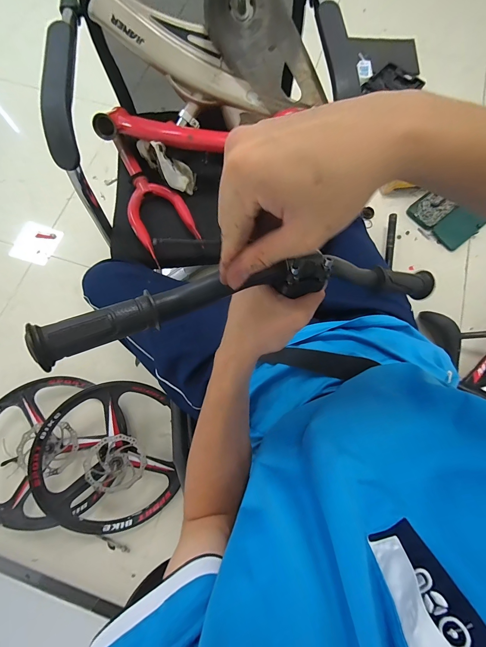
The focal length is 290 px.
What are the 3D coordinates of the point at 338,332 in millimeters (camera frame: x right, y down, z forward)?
(145, 13, 442)

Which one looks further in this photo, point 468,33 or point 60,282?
point 468,33

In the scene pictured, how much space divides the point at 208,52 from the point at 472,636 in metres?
0.843

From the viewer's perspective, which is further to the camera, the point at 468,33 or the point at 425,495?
the point at 468,33

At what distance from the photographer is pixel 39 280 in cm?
112.2

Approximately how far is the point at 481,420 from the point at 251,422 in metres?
0.265

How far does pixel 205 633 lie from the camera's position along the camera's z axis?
0.583 feet

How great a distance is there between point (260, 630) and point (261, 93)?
763 millimetres

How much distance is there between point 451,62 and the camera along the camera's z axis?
142.4 cm

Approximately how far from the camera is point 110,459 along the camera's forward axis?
2.567 feet

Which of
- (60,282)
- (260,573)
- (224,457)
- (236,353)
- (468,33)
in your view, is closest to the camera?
(260,573)

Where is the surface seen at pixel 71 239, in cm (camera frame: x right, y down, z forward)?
(-69.2, -33.8, 117.4)

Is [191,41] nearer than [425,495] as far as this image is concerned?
No

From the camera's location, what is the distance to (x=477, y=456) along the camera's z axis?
22.6cm

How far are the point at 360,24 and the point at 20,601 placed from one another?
2735 mm

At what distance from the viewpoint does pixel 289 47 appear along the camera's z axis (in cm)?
57.4

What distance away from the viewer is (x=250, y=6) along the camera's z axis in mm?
545

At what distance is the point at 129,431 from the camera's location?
951mm

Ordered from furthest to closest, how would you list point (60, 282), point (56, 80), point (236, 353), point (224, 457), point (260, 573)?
1. point (60, 282)
2. point (56, 80)
3. point (224, 457)
4. point (236, 353)
5. point (260, 573)

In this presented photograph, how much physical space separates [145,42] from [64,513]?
1110 mm

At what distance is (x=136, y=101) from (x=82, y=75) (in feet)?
0.835

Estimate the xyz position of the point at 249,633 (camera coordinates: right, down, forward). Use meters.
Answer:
(0.004, 0.183, 0.173)

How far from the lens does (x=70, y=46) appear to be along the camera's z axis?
525mm
